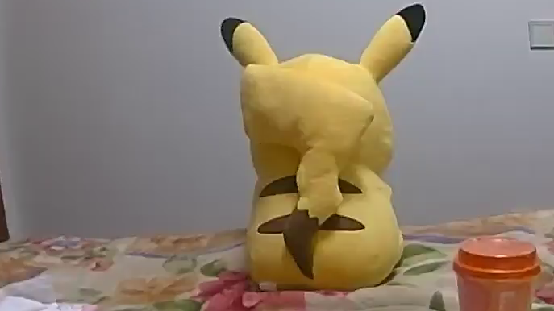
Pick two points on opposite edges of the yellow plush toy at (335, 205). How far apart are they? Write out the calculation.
True size ≈ 36.3 cm
Edges: (325, 55), (342, 289)
Apparent size = √((342 − 325)² + (289 − 55)²) = 235 px
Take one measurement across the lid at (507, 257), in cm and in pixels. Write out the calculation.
True size ≈ 7.6 cm
Edges: (456, 257), (538, 257)
Apparent size = 538 − 456 = 82 px
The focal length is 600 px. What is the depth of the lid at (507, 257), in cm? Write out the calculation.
Depth = focal length × true size / apparent size = 600 × 7.6 / 82 = 55.6 cm
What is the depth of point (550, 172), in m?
1.830
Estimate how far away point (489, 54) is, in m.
1.755
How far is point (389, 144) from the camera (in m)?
0.969
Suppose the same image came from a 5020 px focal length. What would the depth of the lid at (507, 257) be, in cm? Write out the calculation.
Depth = focal length × true size / apparent size = 5020 × 7.6 / 82 = 465.3 cm
